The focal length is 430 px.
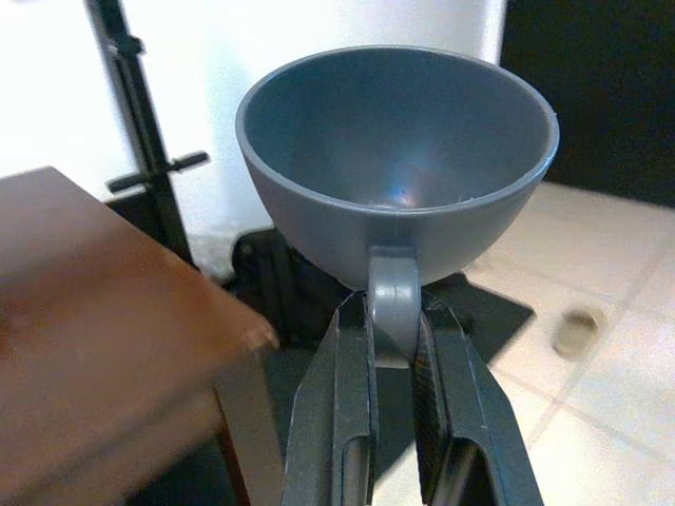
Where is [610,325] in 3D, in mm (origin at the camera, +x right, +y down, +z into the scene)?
(687, 196, 1065)

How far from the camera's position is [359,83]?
161 millimetres

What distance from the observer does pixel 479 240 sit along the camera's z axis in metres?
0.109

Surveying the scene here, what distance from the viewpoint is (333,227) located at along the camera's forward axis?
0.101 metres

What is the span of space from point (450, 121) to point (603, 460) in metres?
0.903

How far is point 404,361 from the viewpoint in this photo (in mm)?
94

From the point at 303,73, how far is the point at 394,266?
0.086 m

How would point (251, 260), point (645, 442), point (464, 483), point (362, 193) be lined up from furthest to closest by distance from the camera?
point (251, 260) > point (645, 442) > point (362, 193) > point (464, 483)

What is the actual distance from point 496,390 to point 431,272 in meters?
0.046

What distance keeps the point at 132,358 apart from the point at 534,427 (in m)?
0.822

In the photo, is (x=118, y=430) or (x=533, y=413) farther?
(x=533, y=413)

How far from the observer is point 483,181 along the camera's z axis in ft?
0.505

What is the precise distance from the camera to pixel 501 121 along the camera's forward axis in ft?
0.469

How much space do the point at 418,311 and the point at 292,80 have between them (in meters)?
0.095

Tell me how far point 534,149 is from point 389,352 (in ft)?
0.245

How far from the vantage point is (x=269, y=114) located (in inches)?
5.46

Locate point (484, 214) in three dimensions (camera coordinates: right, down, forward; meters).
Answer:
(0.034, -0.008, 0.099)

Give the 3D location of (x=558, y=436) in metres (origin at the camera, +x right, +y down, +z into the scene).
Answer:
(0.439, 0.377, 0.840)

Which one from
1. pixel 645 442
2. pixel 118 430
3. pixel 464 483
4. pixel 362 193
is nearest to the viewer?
pixel 464 483

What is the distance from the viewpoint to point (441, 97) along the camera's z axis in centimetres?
16.1

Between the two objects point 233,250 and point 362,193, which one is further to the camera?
point 233,250

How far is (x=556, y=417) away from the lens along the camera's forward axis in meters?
0.872

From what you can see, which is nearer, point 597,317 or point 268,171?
point 268,171
